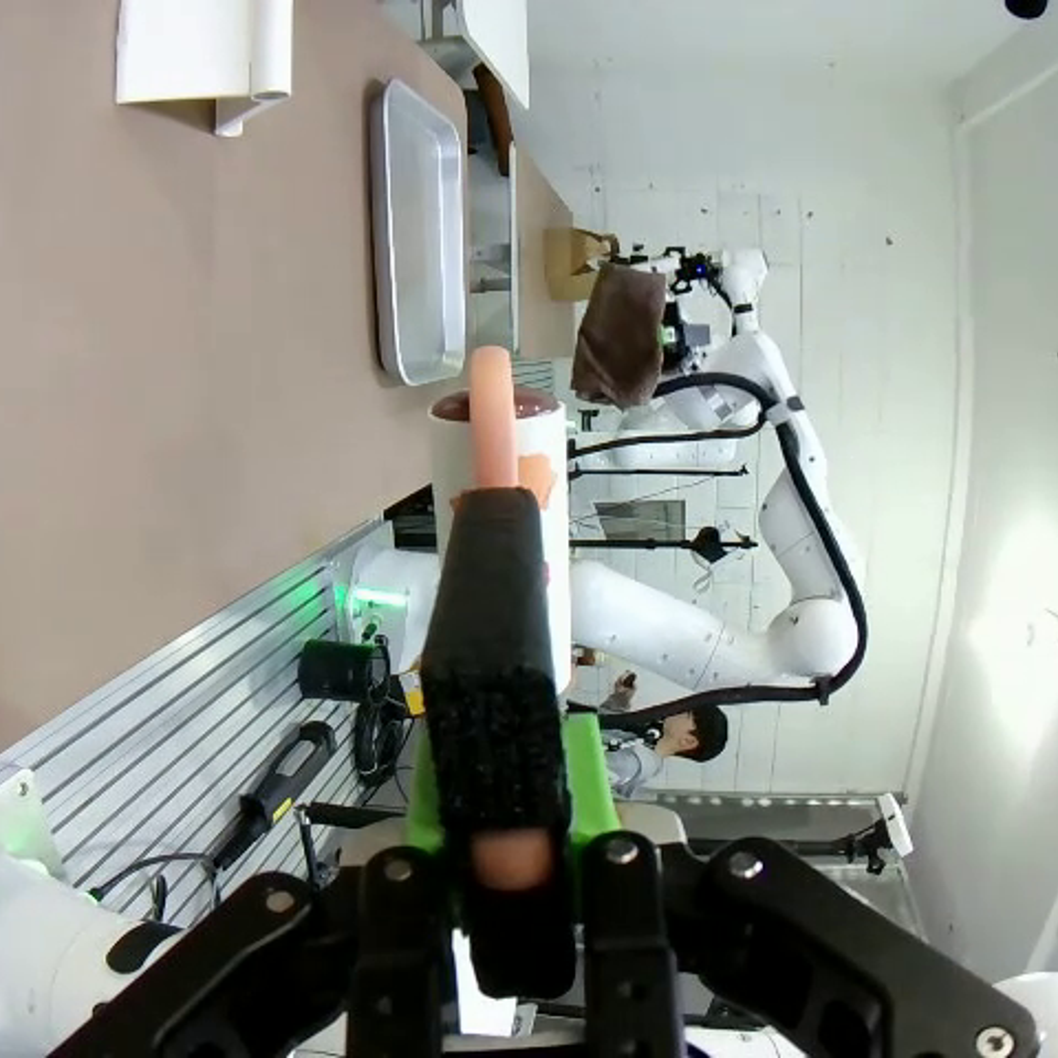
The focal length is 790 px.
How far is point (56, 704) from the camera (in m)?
0.390
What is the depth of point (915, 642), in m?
3.898
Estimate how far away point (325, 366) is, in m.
0.721
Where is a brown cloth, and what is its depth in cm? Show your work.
Pixel: (618, 340)
Edge pixels: (611, 402), (633, 269)
Apparent size = √((633 - 611)² + (402 - 269)²) = 135 px
True size ≈ 15.2 cm
Depth = focal length · true size / apparent size = 790 · 15.2 / 135 = 88.9 cm
